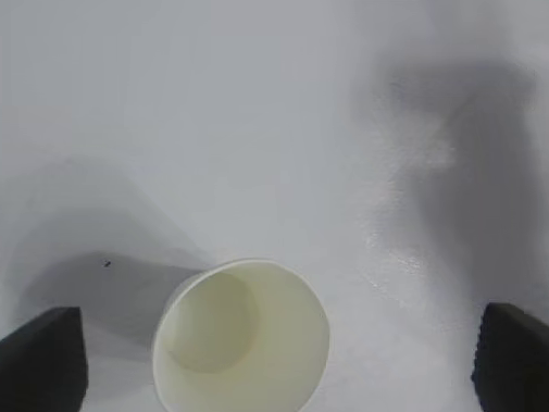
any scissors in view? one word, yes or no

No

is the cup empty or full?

Looks empty

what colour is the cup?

The cup is off-white.

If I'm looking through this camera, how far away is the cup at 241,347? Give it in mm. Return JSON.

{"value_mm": 296}

